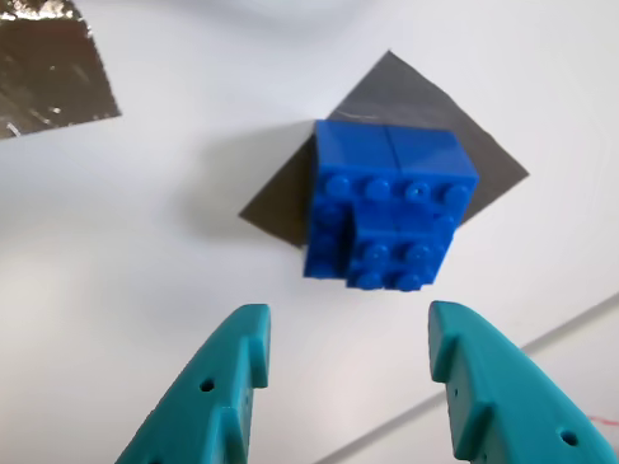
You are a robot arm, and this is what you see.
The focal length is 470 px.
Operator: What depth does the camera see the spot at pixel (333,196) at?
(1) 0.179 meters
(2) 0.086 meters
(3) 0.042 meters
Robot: (2) 0.086 meters
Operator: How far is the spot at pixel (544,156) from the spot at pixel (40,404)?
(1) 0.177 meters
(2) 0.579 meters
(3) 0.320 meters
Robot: (1) 0.177 meters
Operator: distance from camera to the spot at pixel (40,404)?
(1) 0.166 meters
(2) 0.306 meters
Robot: (1) 0.166 meters
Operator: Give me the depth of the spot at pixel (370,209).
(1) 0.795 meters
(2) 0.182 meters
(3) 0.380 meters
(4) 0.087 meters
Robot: (4) 0.087 meters
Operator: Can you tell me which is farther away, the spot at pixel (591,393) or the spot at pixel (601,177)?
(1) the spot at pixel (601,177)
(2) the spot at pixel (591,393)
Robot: (2) the spot at pixel (591,393)
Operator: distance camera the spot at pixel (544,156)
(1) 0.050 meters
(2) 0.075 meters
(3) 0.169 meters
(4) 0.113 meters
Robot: (4) 0.113 meters
